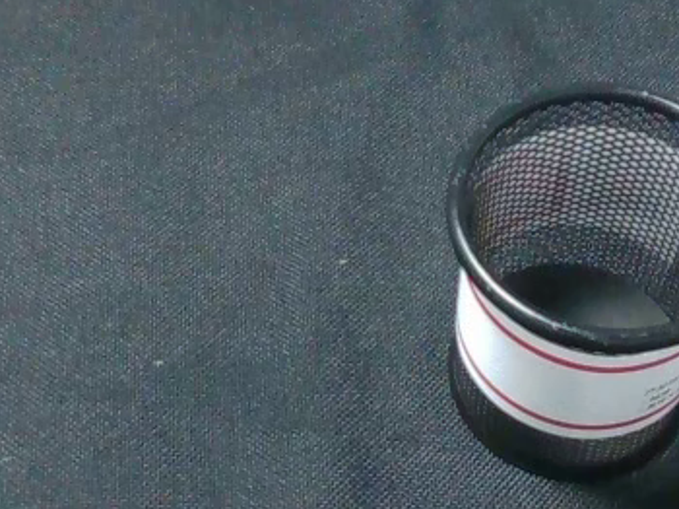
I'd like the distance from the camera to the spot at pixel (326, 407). 391 millimetres.
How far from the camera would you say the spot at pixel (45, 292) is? 421 millimetres.
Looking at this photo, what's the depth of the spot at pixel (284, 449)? 383 millimetres.
